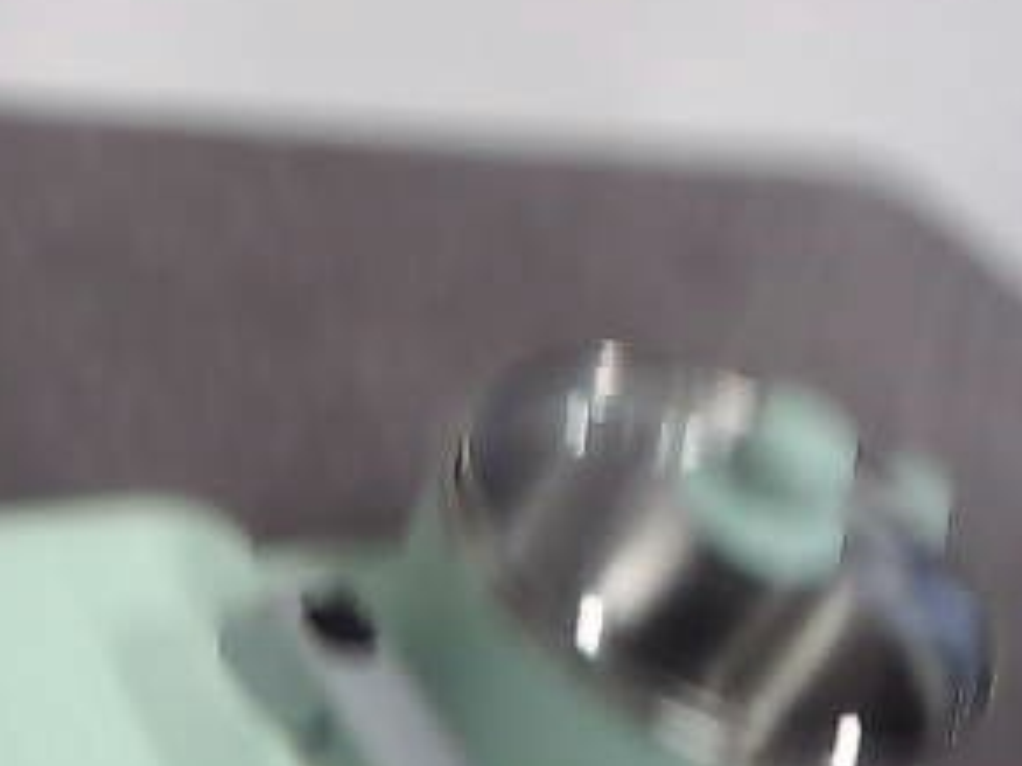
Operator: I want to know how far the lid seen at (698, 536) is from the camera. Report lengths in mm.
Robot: 433
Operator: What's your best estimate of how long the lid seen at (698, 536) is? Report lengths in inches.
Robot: 6.0
